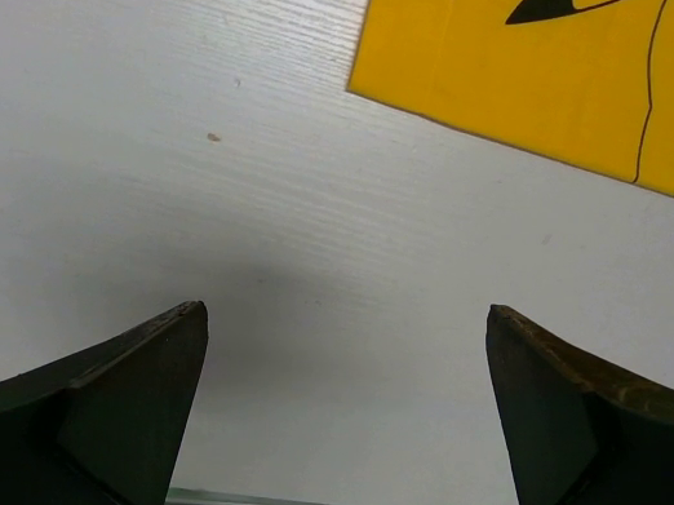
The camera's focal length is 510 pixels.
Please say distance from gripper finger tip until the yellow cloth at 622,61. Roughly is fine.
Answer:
0.24 metres.
